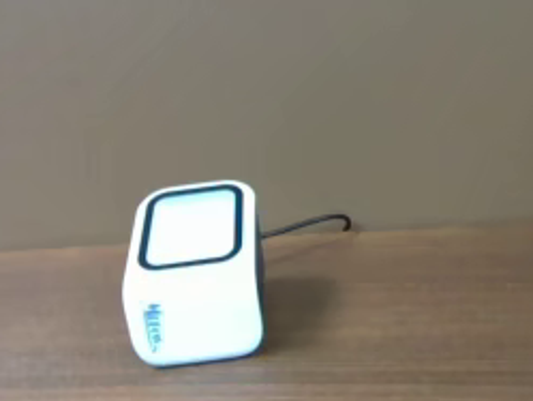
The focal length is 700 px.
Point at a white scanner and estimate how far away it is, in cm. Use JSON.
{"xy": [191, 275], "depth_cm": 45.4}
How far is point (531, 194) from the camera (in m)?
0.610
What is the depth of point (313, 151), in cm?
61.6
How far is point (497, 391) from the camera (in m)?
0.408
